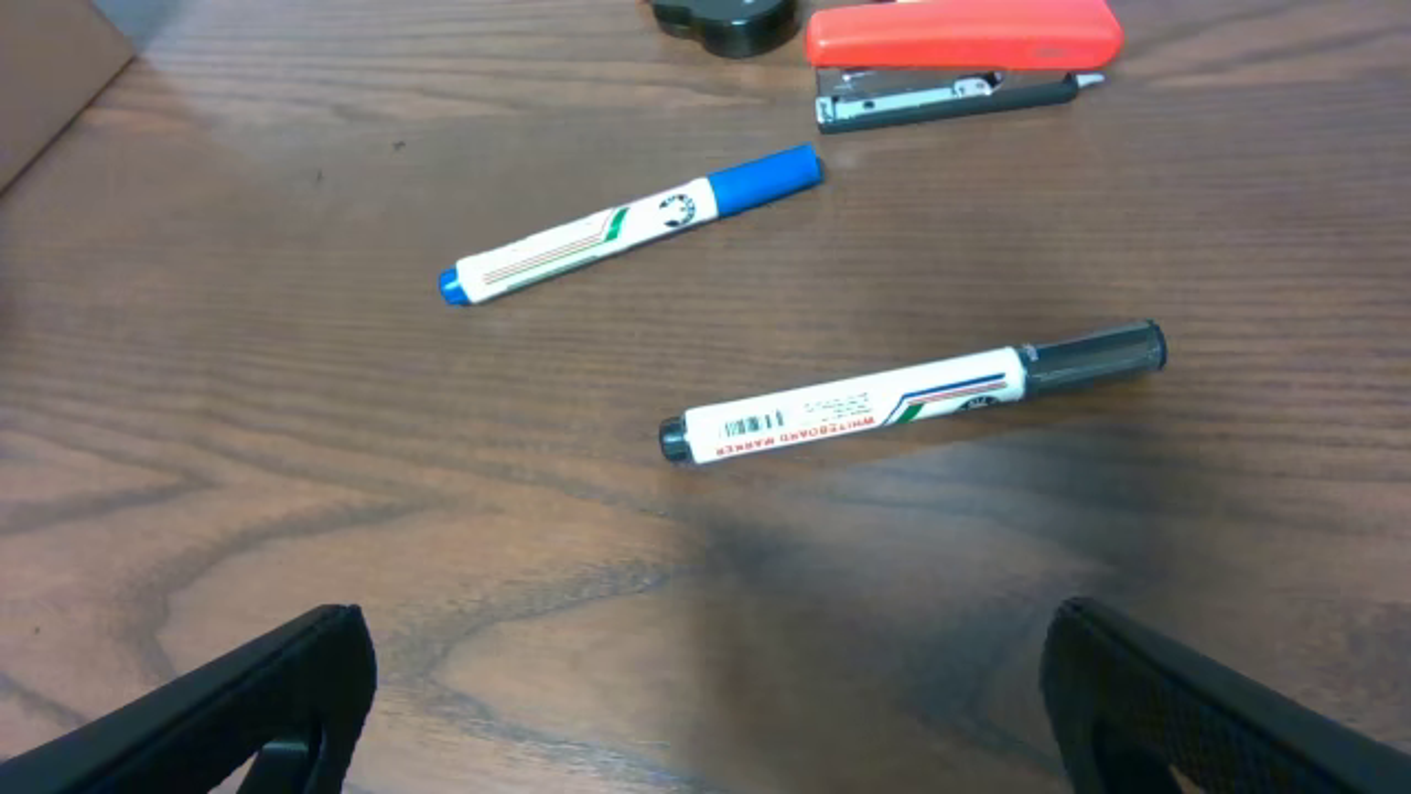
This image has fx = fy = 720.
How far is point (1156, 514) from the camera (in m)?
0.18
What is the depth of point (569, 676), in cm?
18.7
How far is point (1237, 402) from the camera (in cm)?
19.1
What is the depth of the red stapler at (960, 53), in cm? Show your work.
Actual size ≈ 9.8 cm
Edge pixels: (819, 72), (1120, 32)
Size in pixels = √((1120 - 819)² + (72 - 32)²) = 304 px
Distance = focal length · actual size / size in pixels = 720 · 9.8 / 304 = 23.2 cm
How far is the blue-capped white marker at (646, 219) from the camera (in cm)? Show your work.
Actual size ≈ 13.8 cm
Edge pixels: (442, 290), (818, 161)
Size in pixels = √((818 - 442)² + (290 - 161)²) = 398 px
Distance = focal length · actual size / size in pixels = 720 · 13.8 / 398 = 25.0 cm
